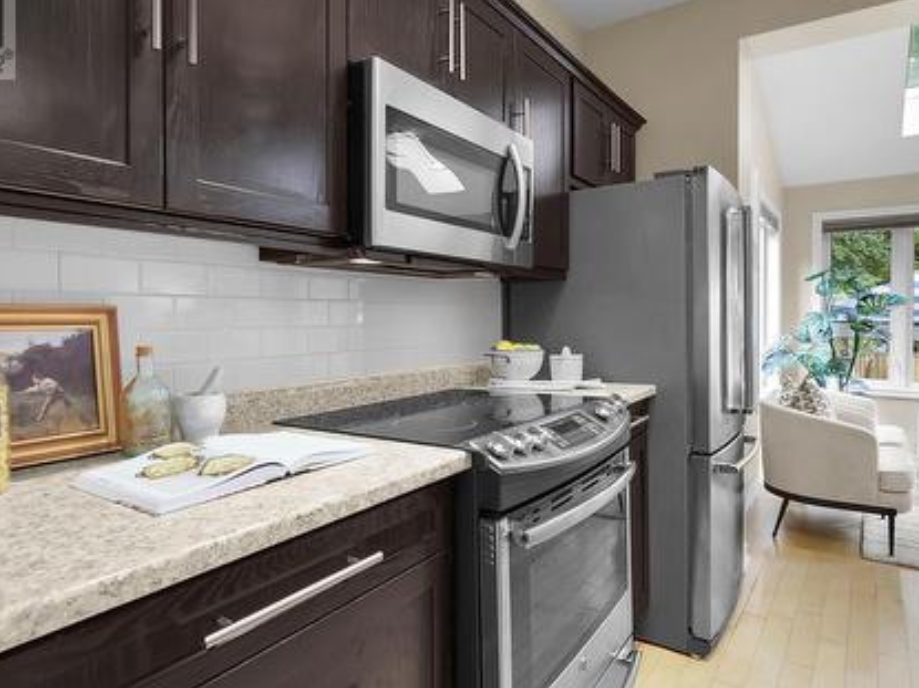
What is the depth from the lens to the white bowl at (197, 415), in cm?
127.1
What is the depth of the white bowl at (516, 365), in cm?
230.5
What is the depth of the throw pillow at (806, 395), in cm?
340.8
